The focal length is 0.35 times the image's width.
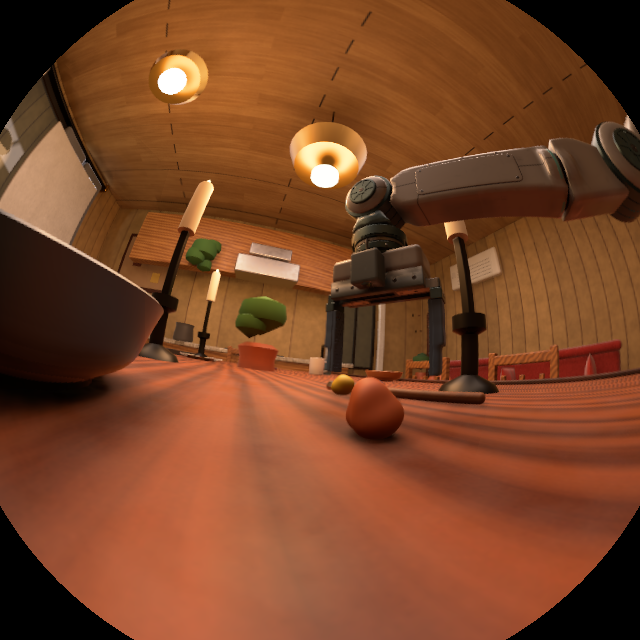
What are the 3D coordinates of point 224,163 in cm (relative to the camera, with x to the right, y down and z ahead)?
(-120.6, -197.6, 215.1)

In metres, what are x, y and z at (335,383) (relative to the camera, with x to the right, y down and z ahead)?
(0.021, 0.088, 0.299)

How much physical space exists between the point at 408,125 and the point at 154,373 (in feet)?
8.511

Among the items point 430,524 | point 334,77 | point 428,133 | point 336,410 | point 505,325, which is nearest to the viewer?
point 430,524

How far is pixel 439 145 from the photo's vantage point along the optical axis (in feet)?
5.300

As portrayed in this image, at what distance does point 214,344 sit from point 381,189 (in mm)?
3217

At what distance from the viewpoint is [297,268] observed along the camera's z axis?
3069 millimetres

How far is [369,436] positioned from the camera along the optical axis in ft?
0.312

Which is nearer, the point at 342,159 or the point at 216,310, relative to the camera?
the point at 342,159

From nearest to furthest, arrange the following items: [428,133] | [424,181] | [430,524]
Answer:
[430,524] → [424,181] → [428,133]

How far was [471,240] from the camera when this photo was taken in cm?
310.1

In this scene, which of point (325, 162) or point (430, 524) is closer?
point (430, 524)

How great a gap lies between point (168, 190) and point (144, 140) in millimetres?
1044

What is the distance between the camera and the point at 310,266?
327.5cm

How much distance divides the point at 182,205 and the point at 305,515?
4.156 meters

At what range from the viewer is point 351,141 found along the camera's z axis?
1086 mm

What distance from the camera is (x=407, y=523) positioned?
0.101ft

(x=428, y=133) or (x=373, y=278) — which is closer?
(x=373, y=278)

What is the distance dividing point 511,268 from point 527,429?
3.703 meters

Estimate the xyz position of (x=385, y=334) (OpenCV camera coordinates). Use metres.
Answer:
(1.198, 0.265, 3.957)

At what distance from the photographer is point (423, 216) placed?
0.225m

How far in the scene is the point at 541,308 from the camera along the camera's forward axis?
1.907 meters

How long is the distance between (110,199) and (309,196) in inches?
140.71
